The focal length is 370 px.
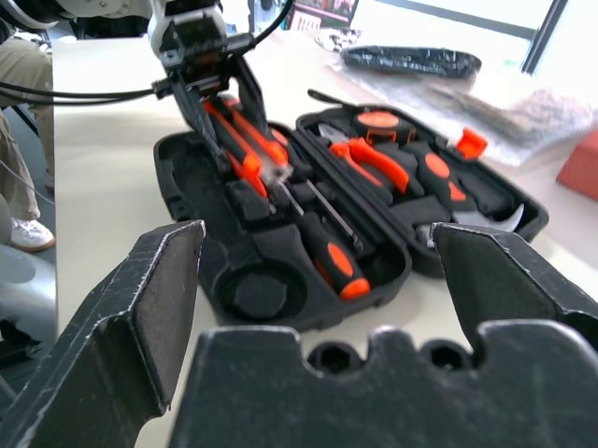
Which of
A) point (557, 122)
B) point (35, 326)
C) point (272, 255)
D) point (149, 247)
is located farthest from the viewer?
point (557, 122)

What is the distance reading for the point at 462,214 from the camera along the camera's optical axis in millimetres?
303

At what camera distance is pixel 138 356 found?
0.062 m

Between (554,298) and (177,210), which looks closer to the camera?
(554,298)

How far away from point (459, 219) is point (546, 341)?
26.6 centimetres

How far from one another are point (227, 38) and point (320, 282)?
0.630 feet

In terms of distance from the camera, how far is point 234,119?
302 millimetres

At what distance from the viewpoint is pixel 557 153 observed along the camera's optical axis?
0.451 m

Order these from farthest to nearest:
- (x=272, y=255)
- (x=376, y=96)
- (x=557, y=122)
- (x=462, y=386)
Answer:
(x=376, y=96)
(x=557, y=122)
(x=272, y=255)
(x=462, y=386)

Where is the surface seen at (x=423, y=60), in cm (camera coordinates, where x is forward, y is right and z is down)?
(59.7, 20.4, -25.9)

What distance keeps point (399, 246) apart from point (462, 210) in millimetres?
81

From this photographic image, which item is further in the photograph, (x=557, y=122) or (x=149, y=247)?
(x=557, y=122)

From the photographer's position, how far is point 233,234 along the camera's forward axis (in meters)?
0.286

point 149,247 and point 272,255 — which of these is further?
point 272,255

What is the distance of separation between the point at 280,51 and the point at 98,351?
732 mm

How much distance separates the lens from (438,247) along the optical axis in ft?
0.332

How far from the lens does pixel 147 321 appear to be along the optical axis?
6.3 centimetres

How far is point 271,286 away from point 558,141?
1.407 ft

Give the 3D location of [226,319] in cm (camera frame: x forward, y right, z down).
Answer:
(20.8, -3.9, 5.5)

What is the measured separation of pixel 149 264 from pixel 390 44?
67.7 centimetres

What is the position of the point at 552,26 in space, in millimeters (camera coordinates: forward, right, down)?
(840, 578, -439)

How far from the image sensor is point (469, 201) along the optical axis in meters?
0.314

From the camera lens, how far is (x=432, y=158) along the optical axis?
35.9 centimetres
